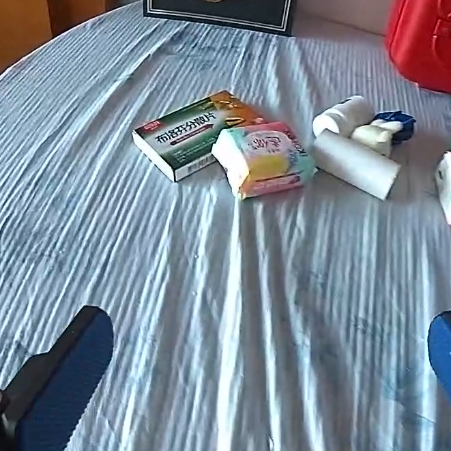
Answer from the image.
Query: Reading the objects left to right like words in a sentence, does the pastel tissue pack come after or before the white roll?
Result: Before.
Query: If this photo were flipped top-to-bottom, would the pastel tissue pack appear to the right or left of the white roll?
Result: Left.
